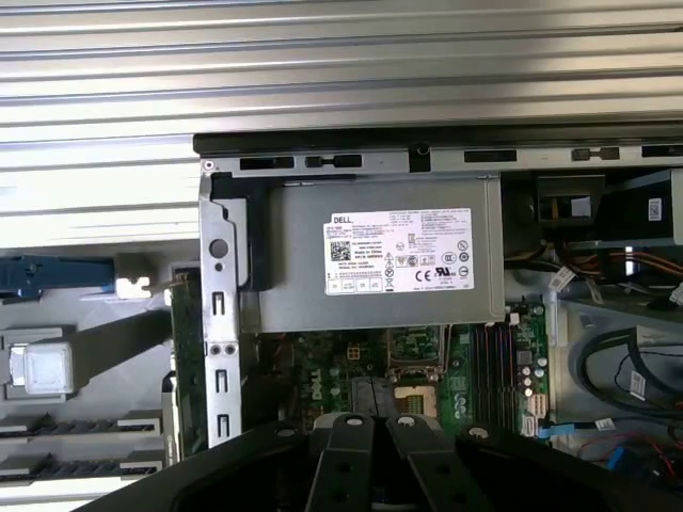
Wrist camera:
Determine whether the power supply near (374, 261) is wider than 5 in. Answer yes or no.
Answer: no
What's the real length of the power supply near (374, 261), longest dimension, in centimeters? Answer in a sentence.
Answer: The actual length of the power supply near (374, 261) is close to 12.3 cm.
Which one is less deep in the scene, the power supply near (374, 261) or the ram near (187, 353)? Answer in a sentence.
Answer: Between the ram near (187, 353) and the power supply near (374, 261), the nearer to the camera turns out to be the power supply.
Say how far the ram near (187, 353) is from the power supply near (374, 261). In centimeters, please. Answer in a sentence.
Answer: A string stretched from the ram near (187, 353) to the power supply near (374, 261) would measure 17.1 cm.
